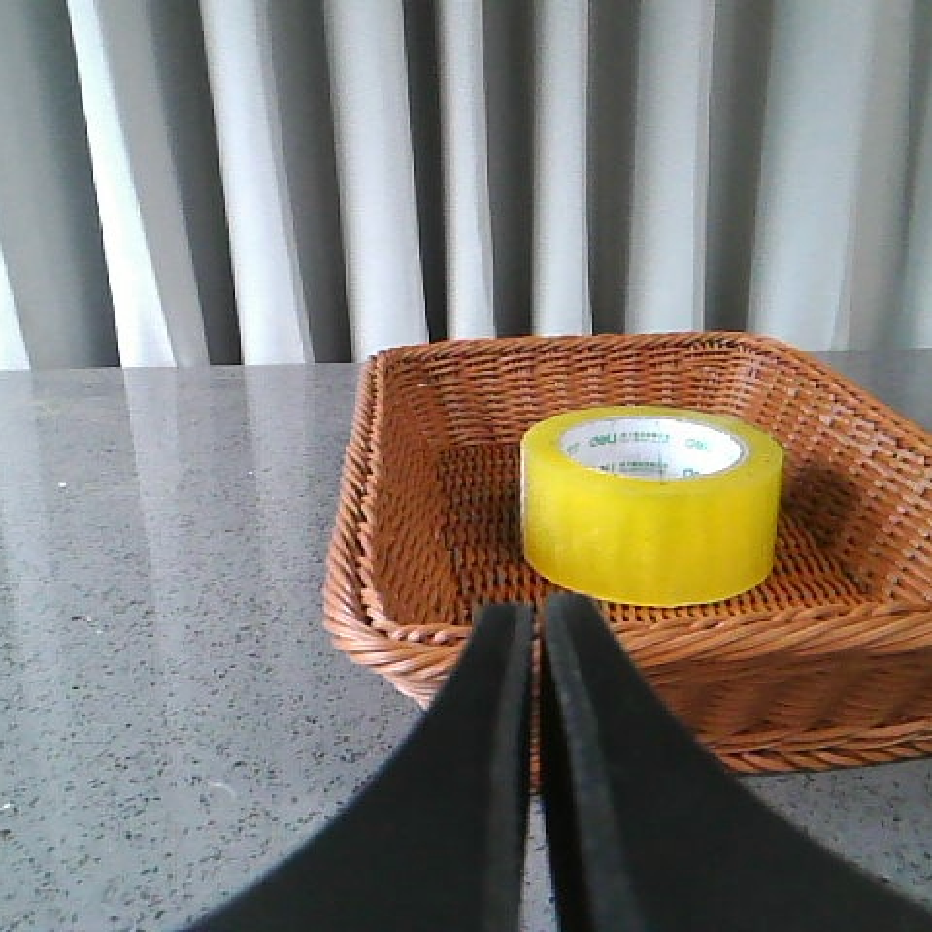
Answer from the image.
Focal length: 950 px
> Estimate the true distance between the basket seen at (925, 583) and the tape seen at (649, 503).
About 11 cm, straight-line.
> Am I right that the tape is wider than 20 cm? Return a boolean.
false
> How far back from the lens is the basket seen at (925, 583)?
That's 36 cm.
